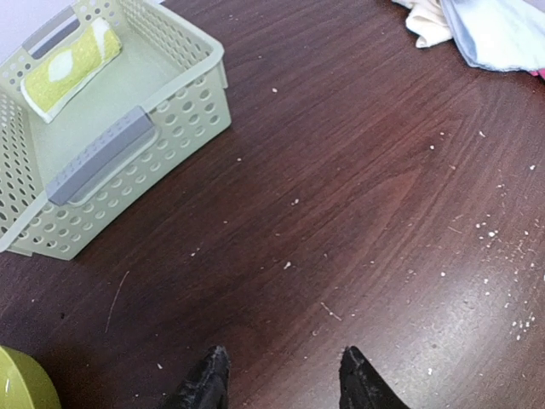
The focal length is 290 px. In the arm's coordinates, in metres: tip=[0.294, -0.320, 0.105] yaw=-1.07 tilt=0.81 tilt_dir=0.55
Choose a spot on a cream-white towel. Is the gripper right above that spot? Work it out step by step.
Cream-white towel: at (427, 20)
Going straight down, the gripper lands at: (290, 343)
Offset right in the picture ≈ 0.173 m
Offset up in the picture ≈ 0.331 m
Picture right, in the arm's axes = (cos(yaw), sin(yaw)) = (cos(-1.07), sin(-1.07)) = (0.480, -0.877)
Picture up, in the arm's axes = (-sin(yaw), cos(yaw)) = (0.877, 0.480)
Move = offset right × picture right + offset up × picture up = 0.173 × (0.480, -0.877) + 0.331 × (0.877, 0.480) = (0.373, 0.007) m
Goal = tip + move = (0.294, -0.320) + (0.373, 0.007) = (0.667, -0.313) m
Distance to move = √(0.373² + 0.007²) = 0.373 m
Lined up (within 0.02 m)? 0.373 ≥ 0.02, so no
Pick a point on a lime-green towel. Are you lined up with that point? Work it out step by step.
Lime-green towel: at (48, 89)
Going straight down, the gripper lands at: (290, 343)
Offset right in the picture ≈ -0.270 m
Offset up in the picture ≈ 0.231 m
Picture right, in the arm's axes = (cos(yaw), sin(yaw)) = (cos(-1.07), sin(-1.07)) = (0.480, -0.877)
Picture up, in the arm's axes = (-sin(yaw), cos(yaw)) = (0.877, 0.480)
Move = offset right × picture right + offset up × picture up = -0.270 × (0.480, -0.877) + 0.231 × (0.877, 0.480) = (0.073, 0.348) m
Goal = tip + move = (0.294, -0.320) + (0.073, 0.348) = (0.367, 0.028) m
Distance to move = √(0.073² + 0.348²) = 0.356 m
Lined up (within 0.02 m)? 0.356 ≥ 0.02, so no
